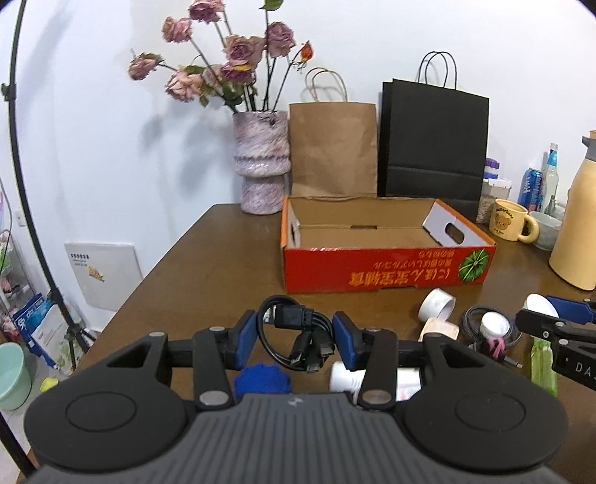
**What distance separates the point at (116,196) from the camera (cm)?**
76.0 cm

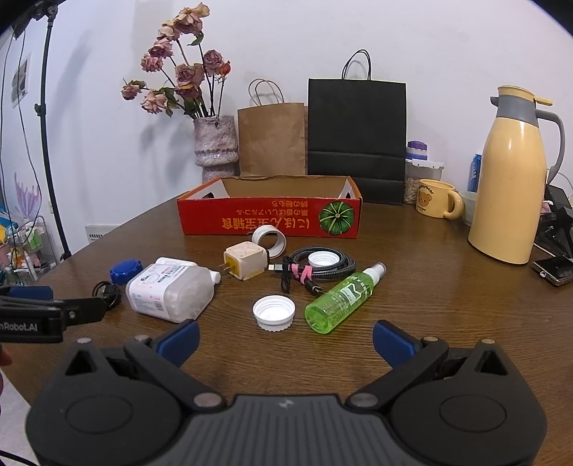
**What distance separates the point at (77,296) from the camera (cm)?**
29.2 cm

